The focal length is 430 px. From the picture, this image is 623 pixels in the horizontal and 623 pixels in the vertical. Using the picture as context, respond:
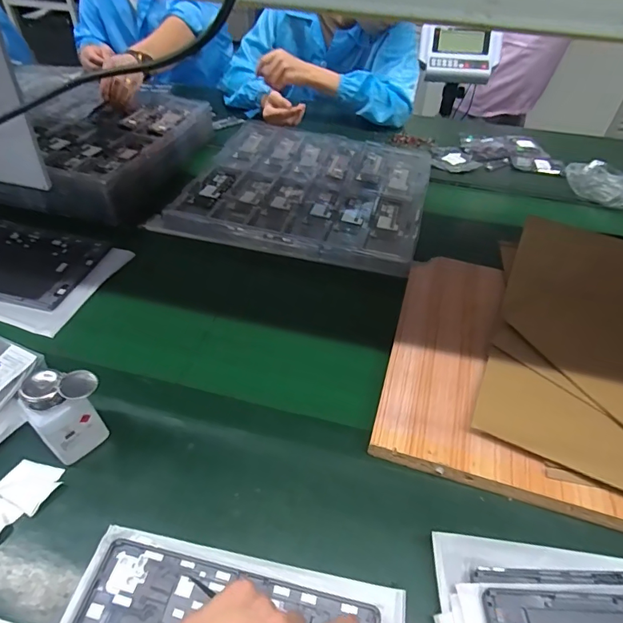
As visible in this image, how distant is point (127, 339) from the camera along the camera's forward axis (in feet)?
2.010

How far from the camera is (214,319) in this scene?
0.631 m

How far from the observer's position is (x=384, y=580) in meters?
0.404

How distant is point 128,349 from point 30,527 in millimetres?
241

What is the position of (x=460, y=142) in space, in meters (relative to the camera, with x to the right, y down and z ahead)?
(0.375, -0.426, 1.091)

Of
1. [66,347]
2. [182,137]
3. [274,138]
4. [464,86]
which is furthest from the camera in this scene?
[464,86]

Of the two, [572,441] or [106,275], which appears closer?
[572,441]

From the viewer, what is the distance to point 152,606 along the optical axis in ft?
1.249

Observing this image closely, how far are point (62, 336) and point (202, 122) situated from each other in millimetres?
613

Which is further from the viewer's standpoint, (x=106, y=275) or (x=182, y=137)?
(x=182, y=137)

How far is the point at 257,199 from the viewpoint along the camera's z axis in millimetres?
826

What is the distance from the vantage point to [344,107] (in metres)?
1.107

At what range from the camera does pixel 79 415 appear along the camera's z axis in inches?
17.35

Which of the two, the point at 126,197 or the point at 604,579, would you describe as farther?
the point at 126,197

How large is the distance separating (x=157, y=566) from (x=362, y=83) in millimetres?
1087

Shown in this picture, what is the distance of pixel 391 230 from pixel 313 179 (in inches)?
8.48

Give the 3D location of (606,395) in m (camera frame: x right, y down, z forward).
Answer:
(0.346, 0.099, 0.508)

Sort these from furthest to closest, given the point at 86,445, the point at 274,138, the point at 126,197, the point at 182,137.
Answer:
the point at 274,138 > the point at 182,137 > the point at 126,197 > the point at 86,445

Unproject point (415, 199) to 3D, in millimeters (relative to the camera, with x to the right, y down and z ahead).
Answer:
(202, -217, 840)

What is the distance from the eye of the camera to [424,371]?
0.544 metres

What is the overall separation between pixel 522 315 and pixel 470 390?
16.7cm

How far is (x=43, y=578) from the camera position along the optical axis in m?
0.397

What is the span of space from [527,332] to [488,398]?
144mm
